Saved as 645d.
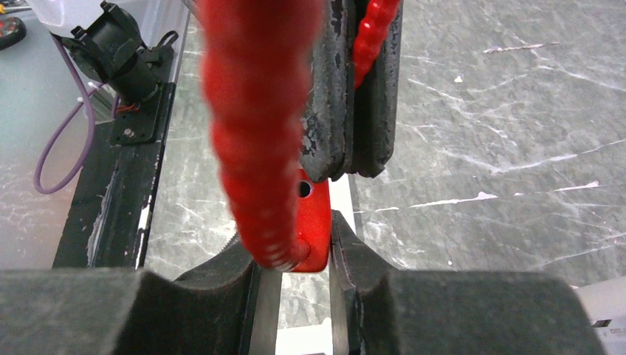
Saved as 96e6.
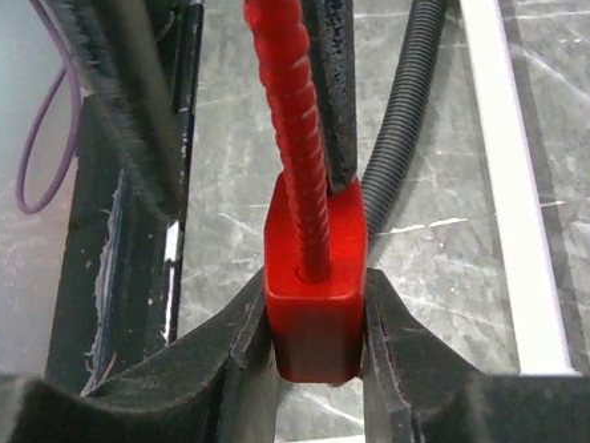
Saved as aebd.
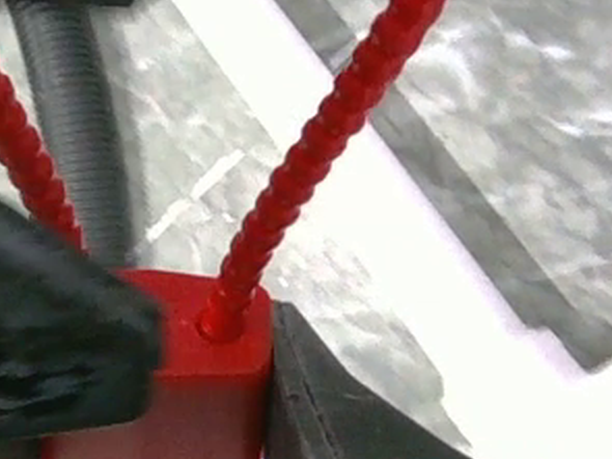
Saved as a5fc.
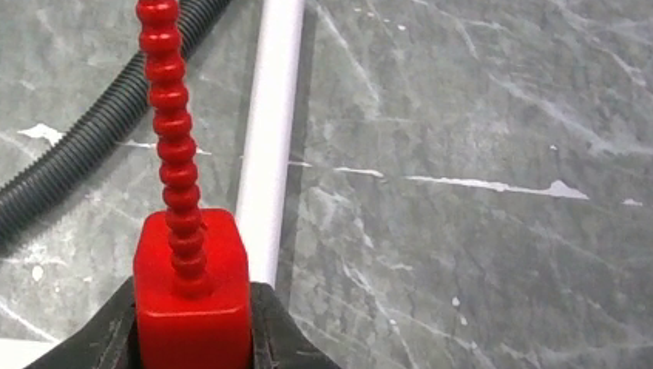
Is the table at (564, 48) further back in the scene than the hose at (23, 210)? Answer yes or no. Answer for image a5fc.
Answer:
Yes
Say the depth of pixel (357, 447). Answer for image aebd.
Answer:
Its depth is about 0.086 meters.
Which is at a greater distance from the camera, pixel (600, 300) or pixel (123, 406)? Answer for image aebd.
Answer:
That would be pixel (600, 300).
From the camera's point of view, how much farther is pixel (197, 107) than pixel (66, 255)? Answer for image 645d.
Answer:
0.088 meters behind.
